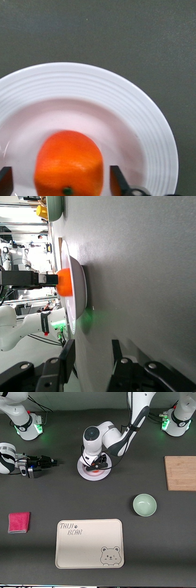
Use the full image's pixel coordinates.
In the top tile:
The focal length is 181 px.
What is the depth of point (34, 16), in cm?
17.2
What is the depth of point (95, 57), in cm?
18.1
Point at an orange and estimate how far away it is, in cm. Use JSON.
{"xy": [68, 170], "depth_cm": 13.5}
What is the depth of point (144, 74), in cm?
18.6
